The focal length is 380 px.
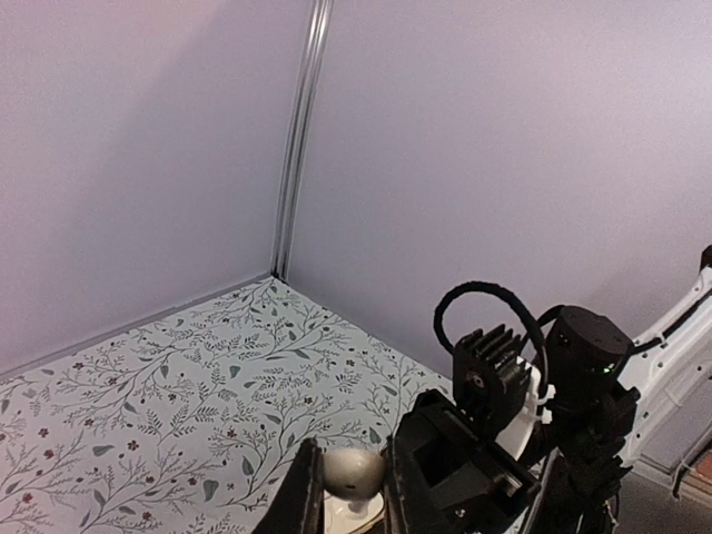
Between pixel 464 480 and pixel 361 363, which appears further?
pixel 361 363

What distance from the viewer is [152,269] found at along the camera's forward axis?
649mm

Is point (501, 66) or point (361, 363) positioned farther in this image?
point (361, 363)

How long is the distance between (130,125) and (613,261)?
808 mm

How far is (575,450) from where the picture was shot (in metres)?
0.25

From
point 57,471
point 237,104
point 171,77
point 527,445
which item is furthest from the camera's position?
point 237,104

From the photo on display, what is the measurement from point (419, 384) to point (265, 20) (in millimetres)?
747

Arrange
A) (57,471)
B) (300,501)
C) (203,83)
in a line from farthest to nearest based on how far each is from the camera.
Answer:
(203,83) → (57,471) → (300,501)

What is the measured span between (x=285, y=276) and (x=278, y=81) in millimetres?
475

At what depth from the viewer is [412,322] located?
773mm

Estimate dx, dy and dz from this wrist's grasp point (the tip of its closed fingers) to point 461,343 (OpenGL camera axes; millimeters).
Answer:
(49, 15, -73)

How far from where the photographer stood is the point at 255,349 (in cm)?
65.4

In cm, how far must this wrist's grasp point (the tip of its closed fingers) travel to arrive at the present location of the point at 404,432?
12.3

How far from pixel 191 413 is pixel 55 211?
14.59 inches

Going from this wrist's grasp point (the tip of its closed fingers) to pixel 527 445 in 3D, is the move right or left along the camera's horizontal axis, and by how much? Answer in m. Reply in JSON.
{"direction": "right", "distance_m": 0.118}

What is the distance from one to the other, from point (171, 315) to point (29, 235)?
32.1cm

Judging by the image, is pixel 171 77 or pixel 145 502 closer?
pixel 145 502

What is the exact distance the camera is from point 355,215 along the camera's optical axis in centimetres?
79.3

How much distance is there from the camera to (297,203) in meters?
0.88

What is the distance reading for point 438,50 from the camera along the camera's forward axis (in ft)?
1.97

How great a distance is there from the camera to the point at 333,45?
717 mm

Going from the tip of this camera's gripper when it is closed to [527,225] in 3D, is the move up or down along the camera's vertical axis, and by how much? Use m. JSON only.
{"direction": "up", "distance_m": 0.113}

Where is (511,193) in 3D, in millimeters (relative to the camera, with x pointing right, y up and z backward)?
(268, 116, -597)

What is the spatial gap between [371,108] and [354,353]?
476mm

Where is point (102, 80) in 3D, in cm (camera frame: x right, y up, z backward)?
(-37.0, 26.9, -43.5)

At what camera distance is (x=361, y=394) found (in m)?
0.61

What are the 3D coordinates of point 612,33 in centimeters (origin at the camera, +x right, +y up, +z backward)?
(40.8, 35.7, -42.4)
